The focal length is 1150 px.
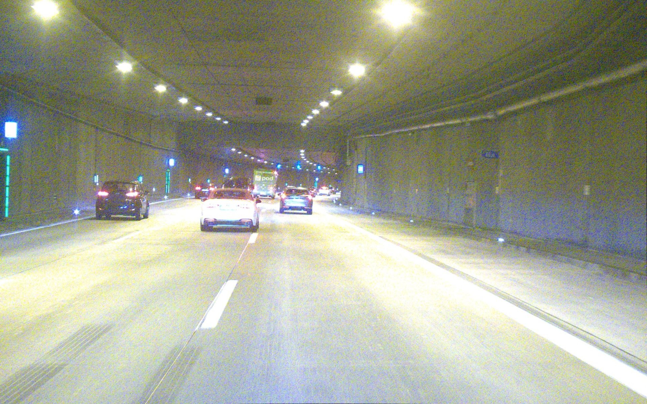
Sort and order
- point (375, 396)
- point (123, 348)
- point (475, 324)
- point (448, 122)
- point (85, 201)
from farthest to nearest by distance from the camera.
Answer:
1. point (85, 201)
2. point (448, 122)
3. point (475, 324)
4. point (123, 348)
5. point (375, 396)

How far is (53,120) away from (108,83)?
262 cm

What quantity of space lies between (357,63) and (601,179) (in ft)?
31.0

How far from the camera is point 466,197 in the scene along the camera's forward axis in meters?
43.5

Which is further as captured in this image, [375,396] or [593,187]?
[593,187]

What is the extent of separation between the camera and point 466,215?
42.9 meters

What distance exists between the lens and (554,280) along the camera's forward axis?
1934cm

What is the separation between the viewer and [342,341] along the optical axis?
1159 cm

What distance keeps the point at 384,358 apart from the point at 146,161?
68.1 m

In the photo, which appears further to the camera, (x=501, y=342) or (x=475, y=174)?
(x=475, y=174)

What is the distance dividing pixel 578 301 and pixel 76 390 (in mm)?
8905

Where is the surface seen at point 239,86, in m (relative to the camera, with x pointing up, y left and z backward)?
(4.27, 3.18, -44.65)

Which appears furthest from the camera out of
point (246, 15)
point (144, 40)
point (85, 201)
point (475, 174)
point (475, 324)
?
point (85, 201)

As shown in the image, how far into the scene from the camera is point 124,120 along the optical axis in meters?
65.8

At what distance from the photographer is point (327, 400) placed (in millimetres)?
8286

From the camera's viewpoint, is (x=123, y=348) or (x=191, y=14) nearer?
(x=123, y=348)

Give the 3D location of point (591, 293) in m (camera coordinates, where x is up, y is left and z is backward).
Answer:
(-1.40, -3.97, -16.99)

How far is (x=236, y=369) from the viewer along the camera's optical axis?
31.7 ft

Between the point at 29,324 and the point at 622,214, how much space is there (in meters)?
14.0

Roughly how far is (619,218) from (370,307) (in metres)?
10.2

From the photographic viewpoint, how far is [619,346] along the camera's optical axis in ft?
36.8

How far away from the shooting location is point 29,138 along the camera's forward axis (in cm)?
4174

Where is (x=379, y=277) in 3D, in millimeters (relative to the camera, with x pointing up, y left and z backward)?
(-1356, -998, -19811)
